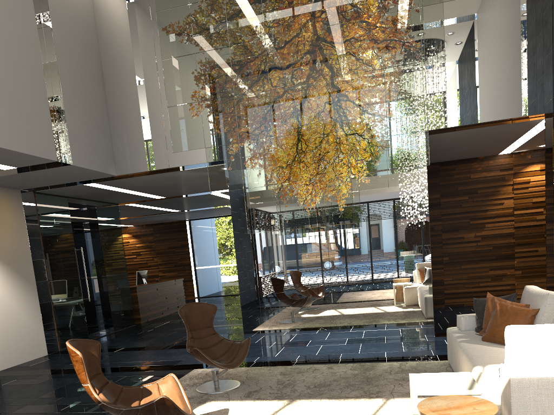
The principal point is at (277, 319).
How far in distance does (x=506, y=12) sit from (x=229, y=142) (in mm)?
3781

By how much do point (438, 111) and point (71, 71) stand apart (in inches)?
195

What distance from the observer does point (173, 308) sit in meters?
12.9

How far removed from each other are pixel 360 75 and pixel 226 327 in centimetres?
533

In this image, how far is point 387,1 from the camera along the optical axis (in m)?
5.22

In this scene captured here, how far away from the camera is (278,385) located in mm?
4912

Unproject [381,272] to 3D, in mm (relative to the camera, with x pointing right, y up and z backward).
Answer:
(1476, 665, -6614)

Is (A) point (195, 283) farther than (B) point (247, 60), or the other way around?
(A) point (195, 283)

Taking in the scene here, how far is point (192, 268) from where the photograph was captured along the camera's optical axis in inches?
658

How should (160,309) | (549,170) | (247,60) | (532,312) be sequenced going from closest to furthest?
(532,312) < (247,60) < (549,170) < (160,309)

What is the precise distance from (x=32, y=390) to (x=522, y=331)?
17.8 ft

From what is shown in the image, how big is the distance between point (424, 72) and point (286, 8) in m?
1.79

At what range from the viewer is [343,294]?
22.2ft

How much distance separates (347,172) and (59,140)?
3.71 m

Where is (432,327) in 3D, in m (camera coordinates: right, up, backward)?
(2.18, -0.11, -6.58)

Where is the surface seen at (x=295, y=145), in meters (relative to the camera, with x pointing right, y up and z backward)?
(0.23, 2.13, -5.70)

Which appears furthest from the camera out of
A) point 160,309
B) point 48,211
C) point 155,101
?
point 160,309

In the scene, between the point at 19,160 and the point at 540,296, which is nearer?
the point at 540,296

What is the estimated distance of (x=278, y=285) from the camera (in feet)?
22.9

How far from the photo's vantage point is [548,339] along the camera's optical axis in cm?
249

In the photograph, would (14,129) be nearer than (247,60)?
Yes

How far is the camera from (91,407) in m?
4.78

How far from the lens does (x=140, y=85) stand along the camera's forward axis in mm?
6958
